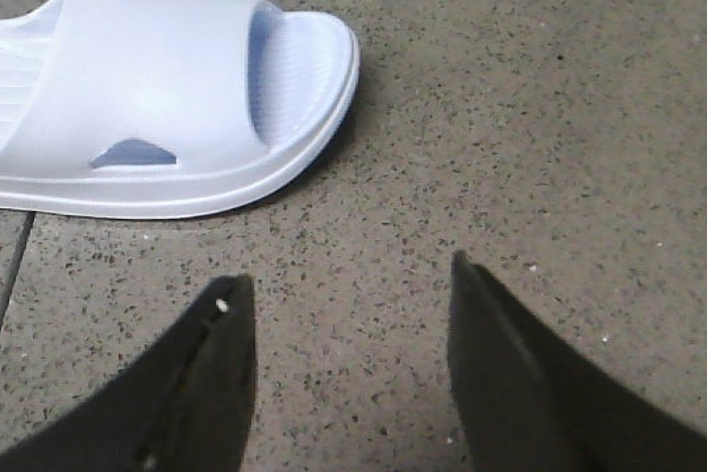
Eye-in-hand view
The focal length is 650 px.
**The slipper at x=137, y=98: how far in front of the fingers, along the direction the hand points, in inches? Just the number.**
5.4

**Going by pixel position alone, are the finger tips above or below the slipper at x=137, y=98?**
below

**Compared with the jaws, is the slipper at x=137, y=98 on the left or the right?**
left

